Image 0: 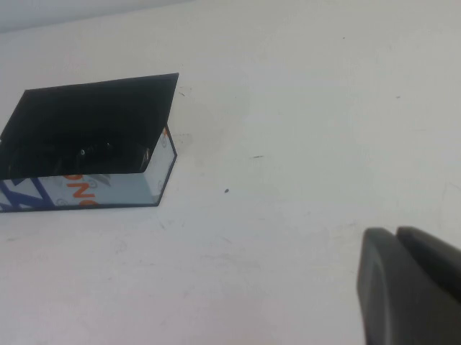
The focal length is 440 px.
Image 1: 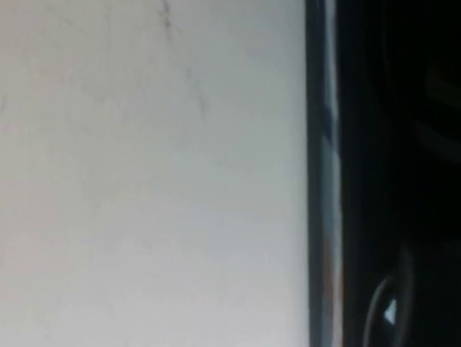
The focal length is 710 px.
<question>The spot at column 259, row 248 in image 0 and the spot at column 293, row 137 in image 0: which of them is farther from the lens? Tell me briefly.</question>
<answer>Farther: the spot at column 293, row 137 in image 0</answer>
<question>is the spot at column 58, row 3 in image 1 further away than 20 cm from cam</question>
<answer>No</answer>
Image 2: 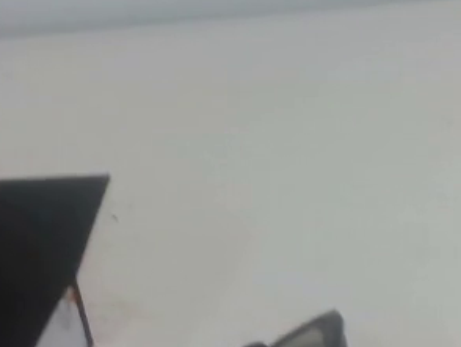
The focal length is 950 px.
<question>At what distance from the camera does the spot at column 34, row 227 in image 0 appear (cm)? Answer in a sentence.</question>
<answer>I'd say 37.0 cm.</answer>
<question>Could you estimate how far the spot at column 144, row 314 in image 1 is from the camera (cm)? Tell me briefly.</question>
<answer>17.1 cm from the camera.</answer>
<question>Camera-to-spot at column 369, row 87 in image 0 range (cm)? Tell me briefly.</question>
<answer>About 43.0 cm from the camera.</answer>
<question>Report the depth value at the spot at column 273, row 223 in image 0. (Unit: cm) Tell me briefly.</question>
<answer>31.7 cm, roughly.</answer>
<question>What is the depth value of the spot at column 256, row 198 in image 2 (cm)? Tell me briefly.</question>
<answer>About 50.7 cm.</answer>
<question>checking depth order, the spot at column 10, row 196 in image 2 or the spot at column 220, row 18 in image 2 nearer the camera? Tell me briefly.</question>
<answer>The spot at column 10, row 196 in image 2, it seems.</answer>
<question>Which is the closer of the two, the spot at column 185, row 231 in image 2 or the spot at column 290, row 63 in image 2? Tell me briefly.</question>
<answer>Closer: the spot at column 185, row 231 in image 2</answer>
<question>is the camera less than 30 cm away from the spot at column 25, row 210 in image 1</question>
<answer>Yes</answer>
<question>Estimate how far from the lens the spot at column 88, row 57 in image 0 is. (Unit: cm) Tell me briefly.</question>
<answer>63.6 cm or so.</answer>
